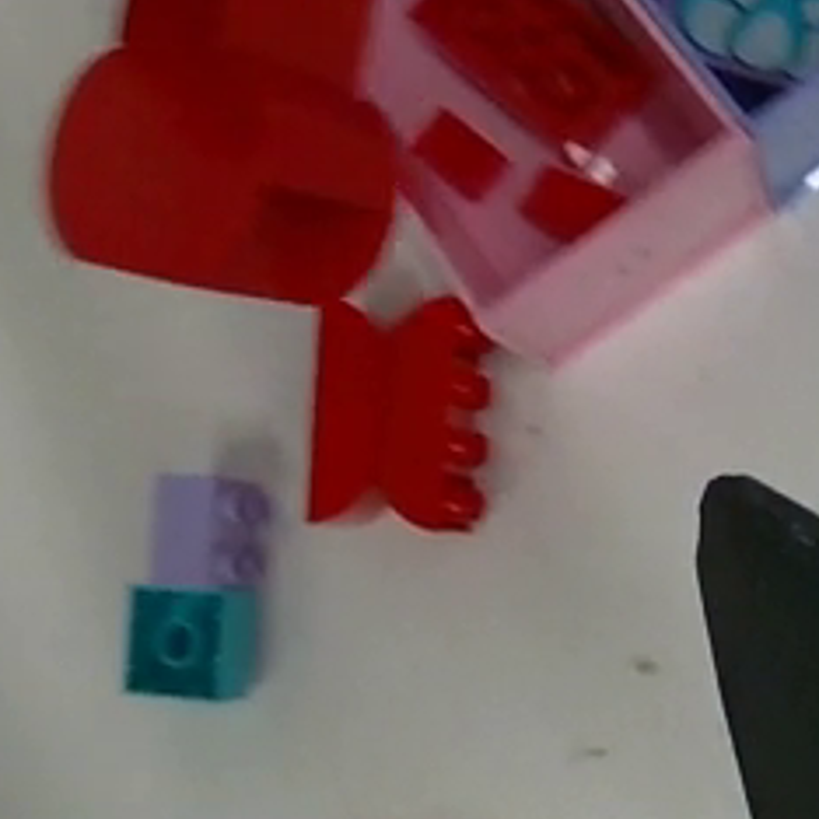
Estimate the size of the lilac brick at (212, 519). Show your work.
True size ≈ 3.1 cm
Edges: (209, 590), (214, 479)
Apparent size = √((214 - 209)² + (590 - 479)²) = 111 px
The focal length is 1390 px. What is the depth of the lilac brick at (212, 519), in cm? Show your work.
Depth = focal length · true size / apparent size = 1390 · 3.1 / 111 = 38.8 cm
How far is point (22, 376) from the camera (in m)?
0.452
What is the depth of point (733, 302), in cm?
37.5
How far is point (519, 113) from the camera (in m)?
0.388
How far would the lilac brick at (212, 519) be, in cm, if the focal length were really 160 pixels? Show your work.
Depth = focal length · true size / apparent size = 160 · 3.1 / 111 = 4.5 cm
